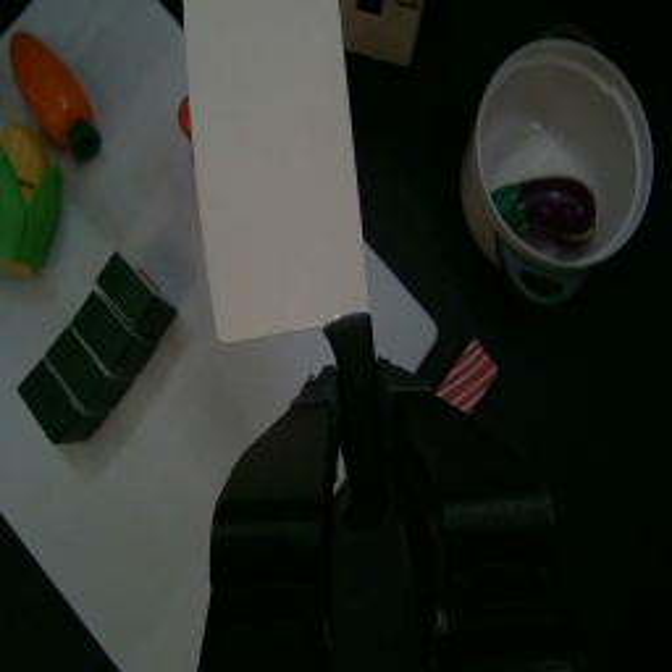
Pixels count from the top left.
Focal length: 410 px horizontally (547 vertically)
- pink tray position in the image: Not found
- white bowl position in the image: (557, 145)
